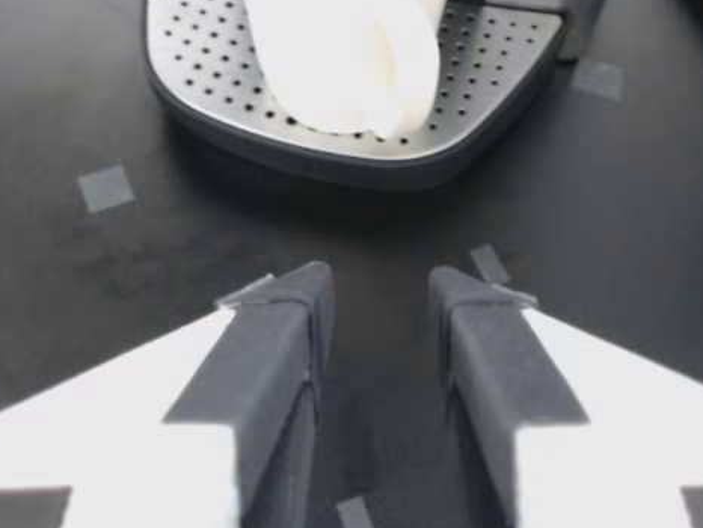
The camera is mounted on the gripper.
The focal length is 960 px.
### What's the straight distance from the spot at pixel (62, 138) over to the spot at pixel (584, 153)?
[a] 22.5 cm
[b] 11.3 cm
a

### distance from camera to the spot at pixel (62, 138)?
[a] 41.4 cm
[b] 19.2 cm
a

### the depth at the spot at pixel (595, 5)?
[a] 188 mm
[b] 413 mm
b

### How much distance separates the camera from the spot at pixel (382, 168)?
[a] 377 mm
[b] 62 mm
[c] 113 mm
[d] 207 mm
a

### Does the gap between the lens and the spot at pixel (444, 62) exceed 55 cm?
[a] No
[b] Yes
a

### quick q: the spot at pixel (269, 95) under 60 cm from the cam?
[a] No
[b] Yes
b

